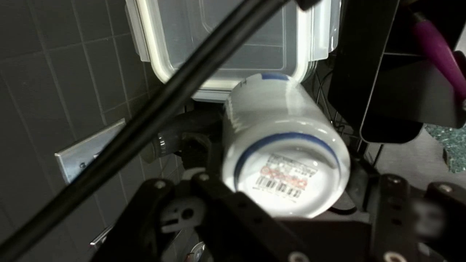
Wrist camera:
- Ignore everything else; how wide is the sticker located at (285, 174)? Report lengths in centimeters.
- 2.7 cm
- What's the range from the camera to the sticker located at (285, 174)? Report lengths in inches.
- 5.6 in
